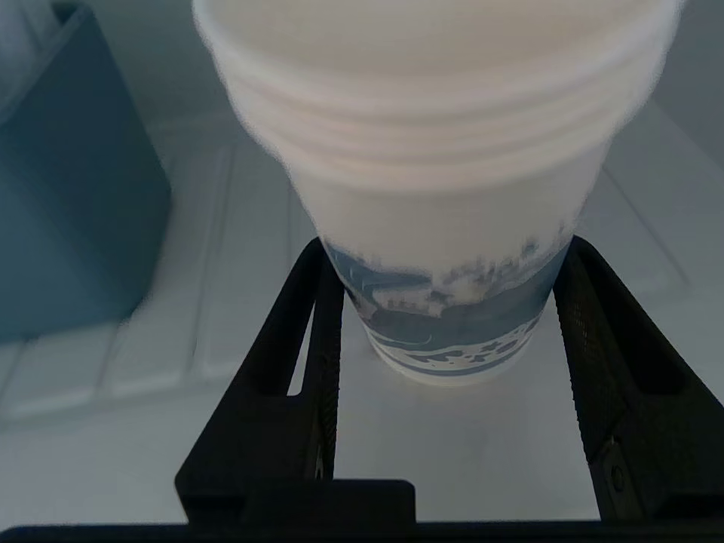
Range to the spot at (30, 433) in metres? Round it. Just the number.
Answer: 0.15
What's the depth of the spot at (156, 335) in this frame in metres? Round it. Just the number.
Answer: 0.17
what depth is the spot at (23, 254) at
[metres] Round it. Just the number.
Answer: 0.14
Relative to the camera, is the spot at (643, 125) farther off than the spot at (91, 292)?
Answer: Yep
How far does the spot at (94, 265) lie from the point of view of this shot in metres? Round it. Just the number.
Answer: 0.15
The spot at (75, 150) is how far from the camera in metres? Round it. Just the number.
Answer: 0.15
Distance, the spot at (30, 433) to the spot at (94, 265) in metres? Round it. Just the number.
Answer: 0.05
